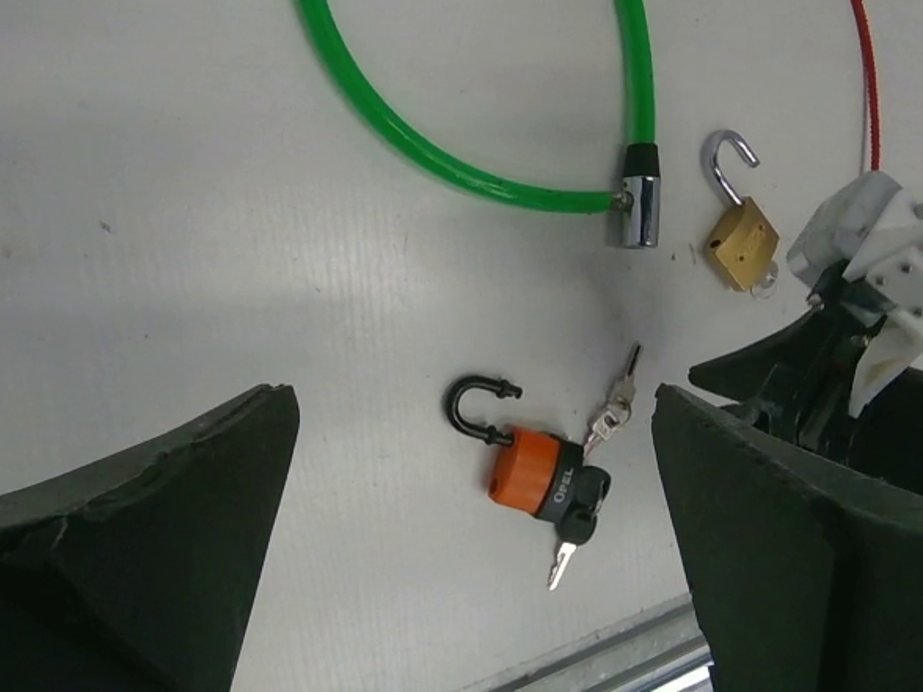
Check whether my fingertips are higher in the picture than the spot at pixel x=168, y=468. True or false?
True

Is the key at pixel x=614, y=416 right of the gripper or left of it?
Right

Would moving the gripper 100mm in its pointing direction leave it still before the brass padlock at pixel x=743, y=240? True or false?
True

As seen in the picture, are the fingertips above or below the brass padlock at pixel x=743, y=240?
Below

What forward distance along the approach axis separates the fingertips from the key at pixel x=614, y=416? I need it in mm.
About 112mm

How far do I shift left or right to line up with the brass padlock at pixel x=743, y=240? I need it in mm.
168mm to the right

